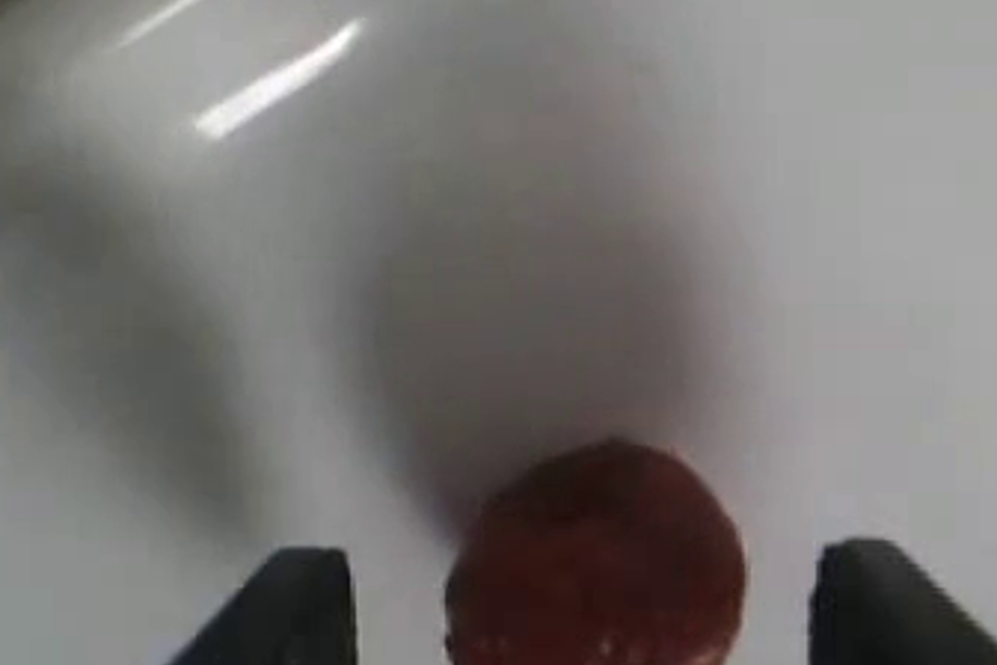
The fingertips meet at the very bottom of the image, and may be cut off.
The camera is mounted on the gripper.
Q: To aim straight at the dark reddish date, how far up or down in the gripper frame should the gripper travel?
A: up by 0.7 centimetres
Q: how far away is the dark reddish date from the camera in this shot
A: 11.7 centimetres
